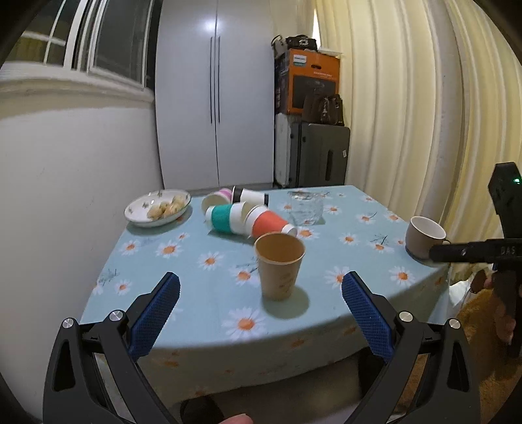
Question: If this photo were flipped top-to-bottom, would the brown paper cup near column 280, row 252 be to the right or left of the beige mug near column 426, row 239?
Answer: Left

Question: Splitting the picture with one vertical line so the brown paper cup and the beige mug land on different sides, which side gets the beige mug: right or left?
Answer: Right

